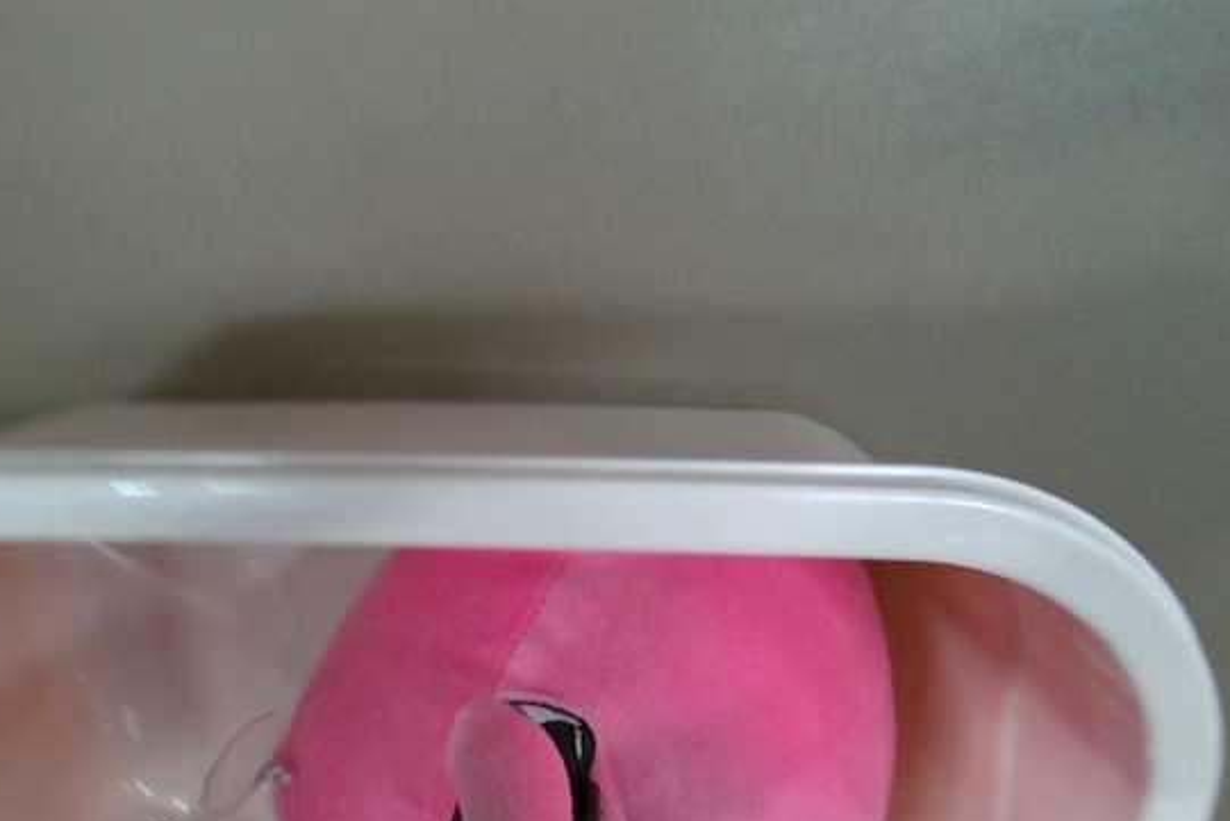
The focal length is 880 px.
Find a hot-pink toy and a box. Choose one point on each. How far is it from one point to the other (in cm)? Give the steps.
Hot-pink toy: at (726, 676), depth ≈ 18.2 cm
Box: at (105, 585), depth ≈ 30.0 cm
Offset across the image ≈ 19.4 cm
Depth offset = 30.0 - 18.2 = 11.8 cm
Total distance = √(offset across the image² + depth offset²) = √(19.4² + 11.8²) = 22.7 cm
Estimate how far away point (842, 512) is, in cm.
13.5
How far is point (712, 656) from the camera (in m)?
0.182
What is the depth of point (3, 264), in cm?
26.8
